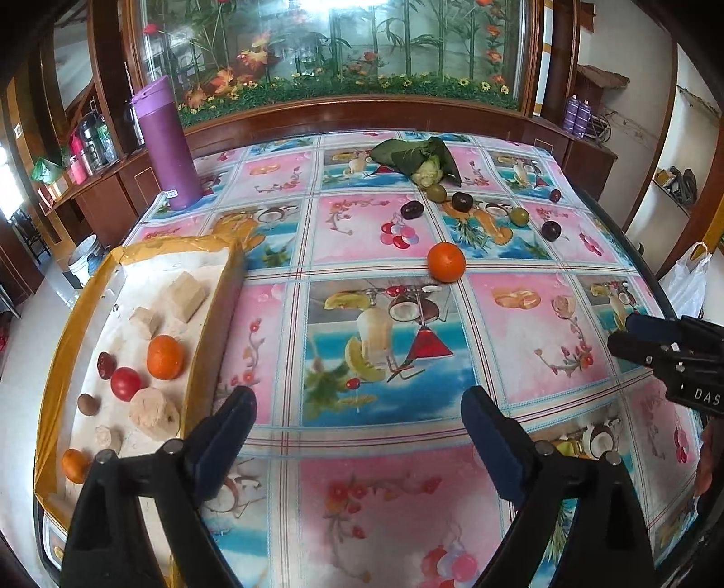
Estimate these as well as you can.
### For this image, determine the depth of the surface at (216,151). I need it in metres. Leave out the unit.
1.014

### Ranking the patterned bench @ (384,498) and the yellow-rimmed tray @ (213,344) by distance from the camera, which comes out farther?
yellow-rimmed tray

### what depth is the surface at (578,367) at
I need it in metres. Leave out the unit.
0.181

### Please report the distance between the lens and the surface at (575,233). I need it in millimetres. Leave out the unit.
294

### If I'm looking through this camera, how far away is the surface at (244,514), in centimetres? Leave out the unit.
13.0

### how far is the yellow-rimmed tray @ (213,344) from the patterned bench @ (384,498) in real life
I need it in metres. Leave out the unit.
0.154

